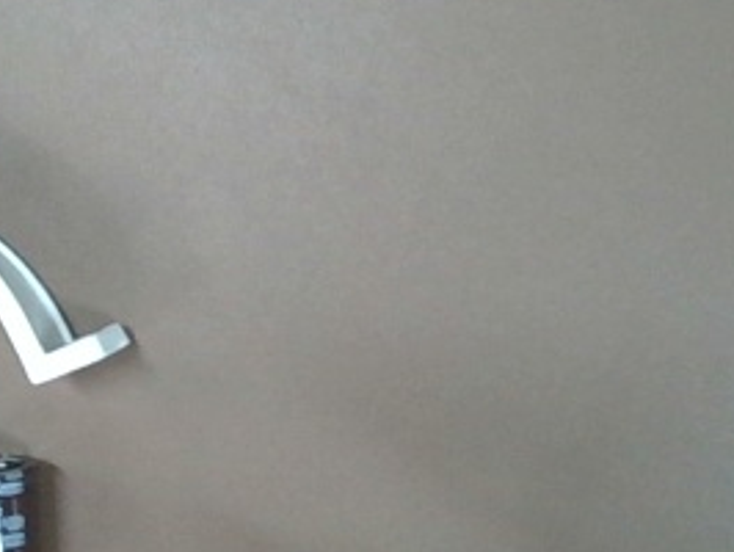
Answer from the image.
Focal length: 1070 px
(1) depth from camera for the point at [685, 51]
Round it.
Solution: It's 33 centimetres away.
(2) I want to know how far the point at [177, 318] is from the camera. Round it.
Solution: 33 centimetres or so.
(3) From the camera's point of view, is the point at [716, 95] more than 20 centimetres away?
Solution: Yes
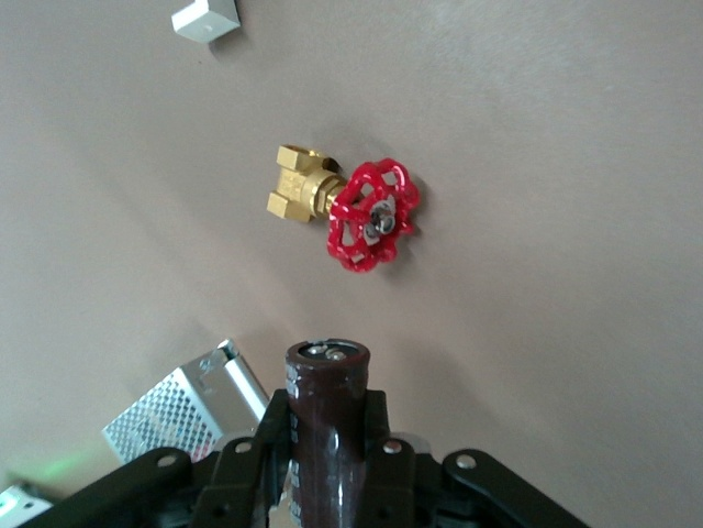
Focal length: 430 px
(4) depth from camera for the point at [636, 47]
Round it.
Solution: It's 16 centimetres away.
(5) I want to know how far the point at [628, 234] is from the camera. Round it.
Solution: 17 centimetres or so.
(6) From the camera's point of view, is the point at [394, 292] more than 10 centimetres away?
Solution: Yes
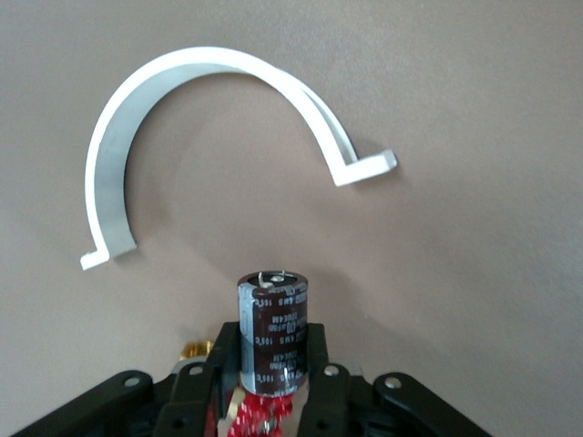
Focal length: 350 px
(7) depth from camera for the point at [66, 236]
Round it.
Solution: It's 26 centimetres away.
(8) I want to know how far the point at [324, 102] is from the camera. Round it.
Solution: 18 centimetres or so.
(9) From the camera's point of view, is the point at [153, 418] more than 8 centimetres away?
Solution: Yes
